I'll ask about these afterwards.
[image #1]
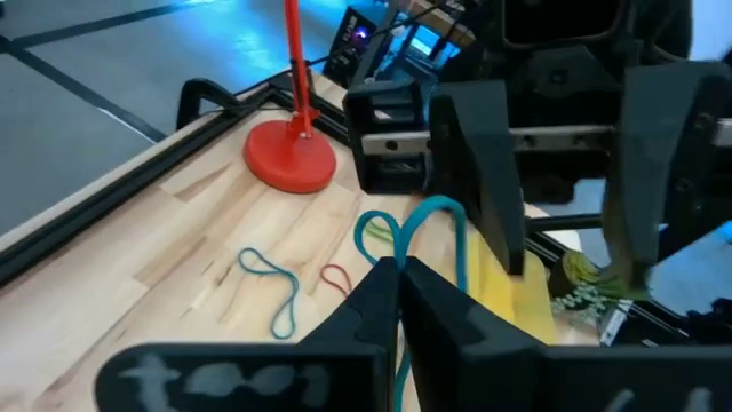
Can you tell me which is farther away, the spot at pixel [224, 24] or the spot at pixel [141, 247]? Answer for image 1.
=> The spot at pixel [224, 24].
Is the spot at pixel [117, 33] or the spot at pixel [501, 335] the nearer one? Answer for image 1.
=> The spot at pixel [501, 335].
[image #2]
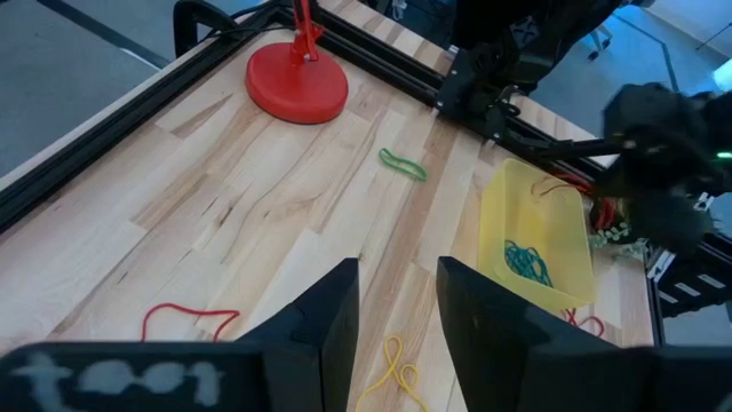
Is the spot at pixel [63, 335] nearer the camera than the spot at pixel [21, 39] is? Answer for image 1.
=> Yes.
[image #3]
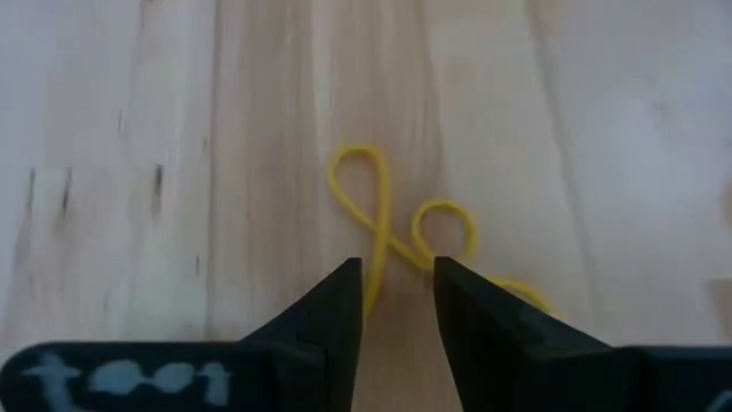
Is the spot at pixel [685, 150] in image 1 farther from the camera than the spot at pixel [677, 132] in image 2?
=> No.
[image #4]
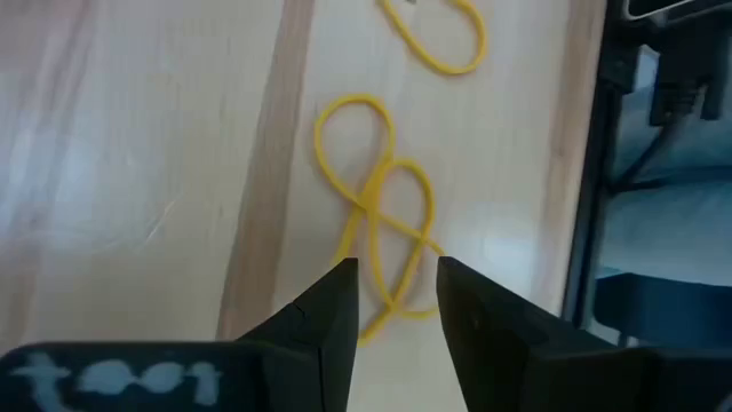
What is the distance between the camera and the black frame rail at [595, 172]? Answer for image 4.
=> 17.3 centimeters.
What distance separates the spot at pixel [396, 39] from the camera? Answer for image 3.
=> 14.0 centimeters.
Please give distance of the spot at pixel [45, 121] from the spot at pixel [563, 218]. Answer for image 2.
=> 164.0 centimeters.
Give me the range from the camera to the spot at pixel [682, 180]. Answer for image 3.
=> 13.5 centimeters.
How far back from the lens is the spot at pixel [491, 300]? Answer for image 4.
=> 7.7 centimeters.
